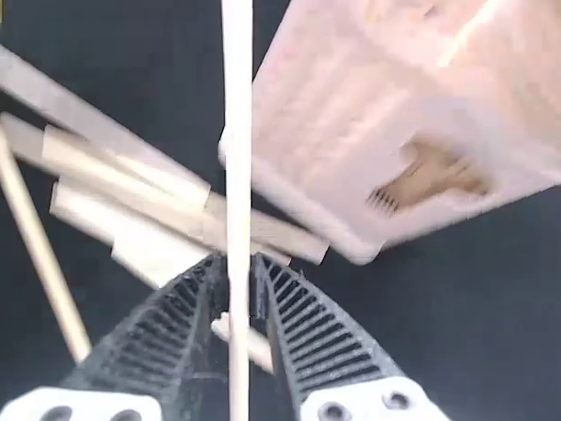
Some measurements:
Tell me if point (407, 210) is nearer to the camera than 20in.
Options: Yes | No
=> Yes
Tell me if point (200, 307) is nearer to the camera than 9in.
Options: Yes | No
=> Yes
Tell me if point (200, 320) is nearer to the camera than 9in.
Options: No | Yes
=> Yes
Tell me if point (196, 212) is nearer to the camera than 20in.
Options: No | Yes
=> Yes
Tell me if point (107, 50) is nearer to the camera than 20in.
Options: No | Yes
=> Yes
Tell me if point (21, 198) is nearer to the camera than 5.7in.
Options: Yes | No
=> No
